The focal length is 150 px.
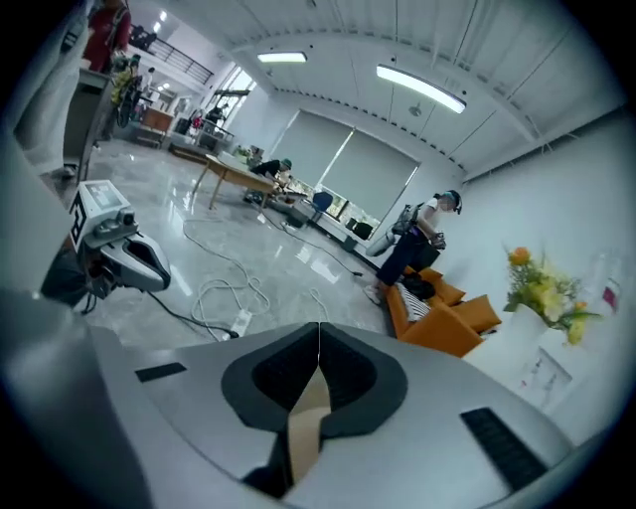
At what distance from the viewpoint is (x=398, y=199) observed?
9.754 ft

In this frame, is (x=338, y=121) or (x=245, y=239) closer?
(x=245, y=239)

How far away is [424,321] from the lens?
2.462ft

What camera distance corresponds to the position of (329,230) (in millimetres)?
3439

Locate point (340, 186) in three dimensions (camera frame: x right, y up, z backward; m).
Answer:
(0.477, 1.504, -3.410)

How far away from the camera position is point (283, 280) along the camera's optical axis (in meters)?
1.058

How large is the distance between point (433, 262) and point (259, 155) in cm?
484.6

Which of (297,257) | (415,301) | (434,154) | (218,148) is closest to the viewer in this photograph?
(415,301)

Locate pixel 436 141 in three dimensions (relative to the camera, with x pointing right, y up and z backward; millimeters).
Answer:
(2313, 2152, -2175)

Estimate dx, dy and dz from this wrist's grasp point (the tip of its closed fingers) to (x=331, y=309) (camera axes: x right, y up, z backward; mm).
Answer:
(91, -394, -980)

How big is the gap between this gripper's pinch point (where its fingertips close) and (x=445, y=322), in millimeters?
1020

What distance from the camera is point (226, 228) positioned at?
119.8cm

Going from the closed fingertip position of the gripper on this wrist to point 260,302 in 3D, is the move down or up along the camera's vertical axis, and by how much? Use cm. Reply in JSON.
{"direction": "down", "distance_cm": 23.3}

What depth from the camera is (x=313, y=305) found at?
101.1 centimetres

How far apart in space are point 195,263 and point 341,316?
1.012 metres

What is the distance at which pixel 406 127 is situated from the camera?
2.404 meters

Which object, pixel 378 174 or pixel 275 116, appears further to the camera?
pixel 275 116

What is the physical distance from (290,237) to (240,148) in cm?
121.4

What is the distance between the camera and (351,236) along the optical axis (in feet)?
10.878

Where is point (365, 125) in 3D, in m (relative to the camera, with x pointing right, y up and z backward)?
(1.054, 2.913, -2.890)

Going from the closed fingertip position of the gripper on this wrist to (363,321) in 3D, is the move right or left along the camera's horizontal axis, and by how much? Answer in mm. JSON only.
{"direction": "right", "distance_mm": 367}

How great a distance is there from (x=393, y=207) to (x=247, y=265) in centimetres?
310.4

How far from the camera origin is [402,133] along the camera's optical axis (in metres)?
2.569

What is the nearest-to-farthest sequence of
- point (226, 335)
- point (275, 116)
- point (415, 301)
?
point (226, 335), point (415, 301), point (275, 116)

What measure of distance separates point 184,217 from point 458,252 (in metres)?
3.127

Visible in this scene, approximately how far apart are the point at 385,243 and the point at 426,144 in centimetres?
279.8
